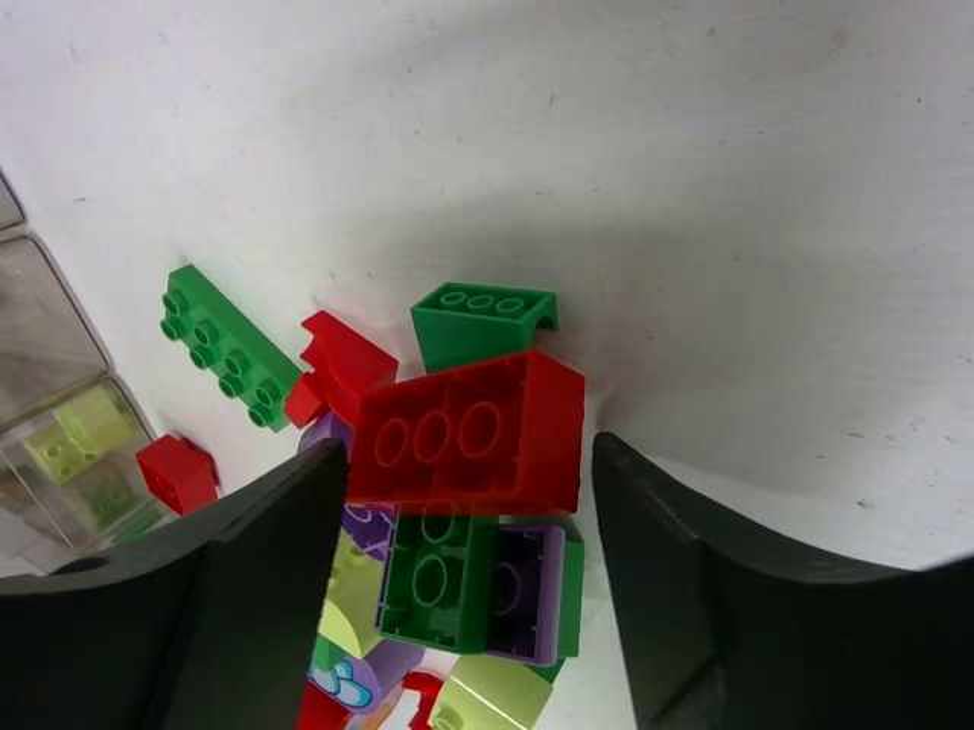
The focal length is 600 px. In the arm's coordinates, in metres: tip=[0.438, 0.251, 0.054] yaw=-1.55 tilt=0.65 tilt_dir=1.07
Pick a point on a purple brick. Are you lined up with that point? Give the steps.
Purple brick: pixel (522, 630)
Where the gripper would land if lowered straight down: (468, 446)
Offset right in the image ≈ 0.026 m
Offset up in the image ≈ -0.034 m
Image right, in the arm's axes = (cos(yaw), sin(yaw)) = (cos(-1.55), sin(-1.55)) = (0.021, -1.000)
Image up, in the arm's axes = (-sin(yaw), cos(yaw)) = (1.000, 0.021)
Move = offset right × image right + offset up × image up = 0.026 × (0.021, -1.000) + (-0.034) × (1.000, 0.021) = (-0.033, -0.027) m
Target = tip + move = (0.438, 0.251) + (-0.033, -0.027) = (0.405, 0.224) m
Distance to move = √((-0.033)² + (-0.027)²) = 0.043 m
Lined up (within 0.02 m)? 0.043 ≥ 0.02, so no
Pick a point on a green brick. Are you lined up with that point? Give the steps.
Green brick: pixel (254, 373)
Where the gripper would land if lowered straight down: (468, 446)
Offset right in the image ≈ -0.103 m
Offset up in the image ≈ -0.020 m, ignoring height (the point only appears above the landing spot because of the viewpoint)
Image right, in the arm's axes = (cos(yaw), sin(yaw)) = (cos(-1.55), sin(-1.55)) = (0.021, -1.000)
Image up, in the arm's axes = (-sin(yaw), cos(yaw)) = (1.000, 0.021)
Move = offset right × image right + offset up × image up = -0.103 × (0.021, -1.000) + (-0.020) × (1.000, 0.021) = (-0.022, 0.103) m
Target = tip + move = (0.438, 0.251) + (-0.022, 0.103) = (0.416, 0.354) m
Distance to move = √((-0.022)² + 0.103²) = 0.105 m
Lined up (within 0.02 m)? 0.105 ≥ 0.02, so no
